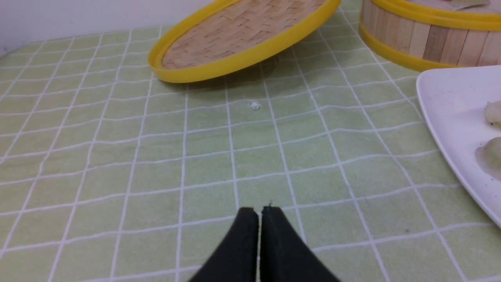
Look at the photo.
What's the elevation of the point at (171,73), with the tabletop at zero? 36 millimeters
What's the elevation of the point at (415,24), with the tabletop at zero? 53 millimeters
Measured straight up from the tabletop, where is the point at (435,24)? 58 millimeters
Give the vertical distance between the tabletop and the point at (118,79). 0 millimeters
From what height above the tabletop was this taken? 233 millimeters
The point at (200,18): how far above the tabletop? 18 millimeters
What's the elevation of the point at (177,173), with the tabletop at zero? 0 millimeters
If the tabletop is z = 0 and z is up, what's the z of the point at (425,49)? 26 millimeters
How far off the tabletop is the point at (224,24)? 16 millimeters
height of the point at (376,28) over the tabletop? 30 millimeters
